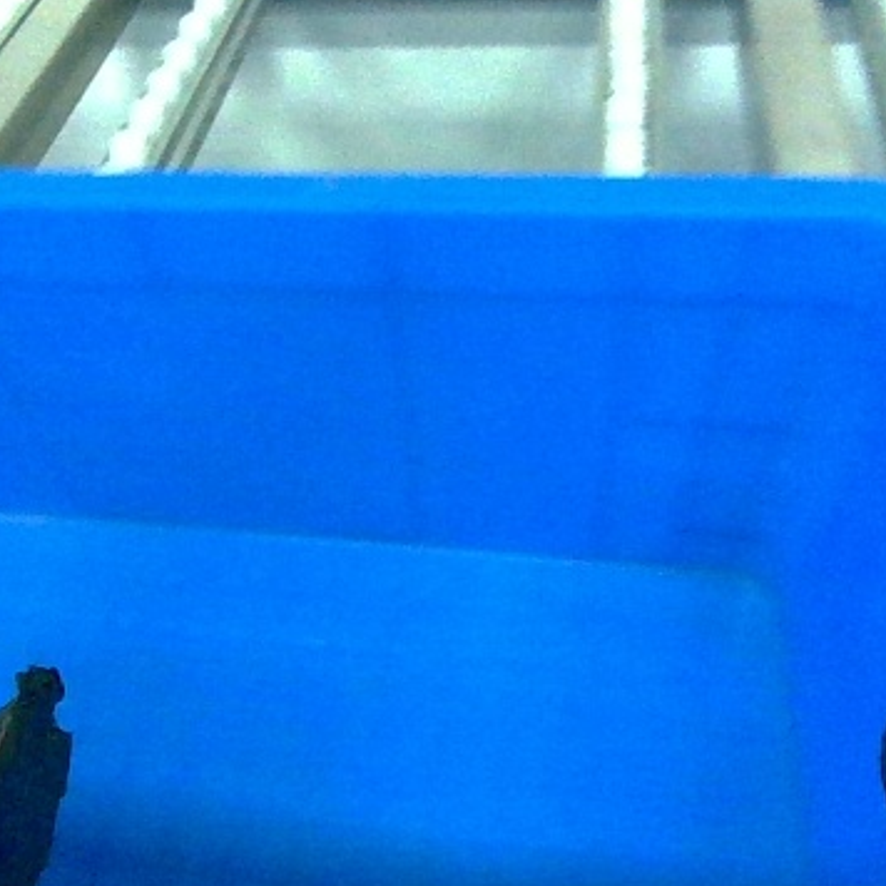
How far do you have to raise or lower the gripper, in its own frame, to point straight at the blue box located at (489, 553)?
127 mm down.

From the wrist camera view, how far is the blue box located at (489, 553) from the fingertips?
Approximately 265 mm.

